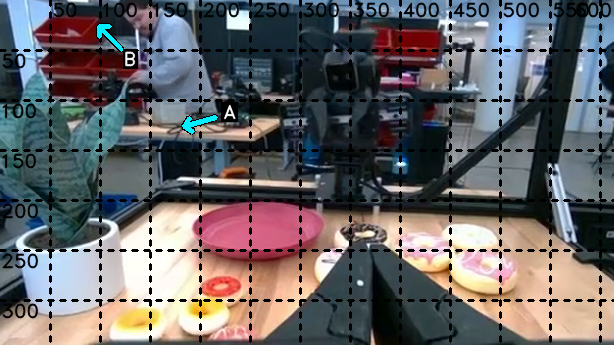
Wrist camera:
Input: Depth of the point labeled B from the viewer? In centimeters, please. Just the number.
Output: 393
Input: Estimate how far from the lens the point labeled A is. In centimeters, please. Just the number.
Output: 208
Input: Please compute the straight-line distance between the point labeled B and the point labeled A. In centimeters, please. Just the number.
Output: 253
